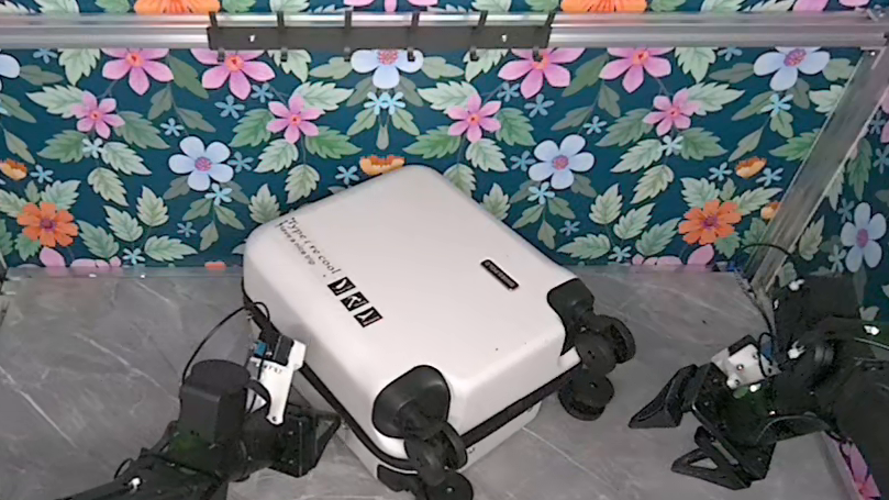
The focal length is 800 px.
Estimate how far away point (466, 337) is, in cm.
89.0
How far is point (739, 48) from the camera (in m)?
0.986
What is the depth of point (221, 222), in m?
1.191
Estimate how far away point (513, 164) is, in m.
1.119
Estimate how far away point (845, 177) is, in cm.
107.6
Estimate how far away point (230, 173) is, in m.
1.131
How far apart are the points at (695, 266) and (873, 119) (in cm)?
31.9
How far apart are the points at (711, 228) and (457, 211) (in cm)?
45.4
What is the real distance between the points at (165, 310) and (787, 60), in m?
0.882
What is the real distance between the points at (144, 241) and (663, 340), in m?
0.772
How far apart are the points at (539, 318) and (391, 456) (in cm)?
22.6
